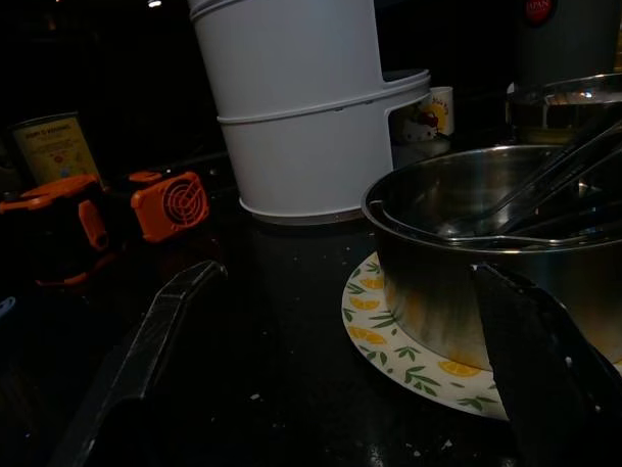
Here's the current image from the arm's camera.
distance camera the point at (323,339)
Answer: 24.3 centimeters
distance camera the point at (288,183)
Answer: 40.1 centimeters
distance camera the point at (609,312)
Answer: 16.3 centimeters
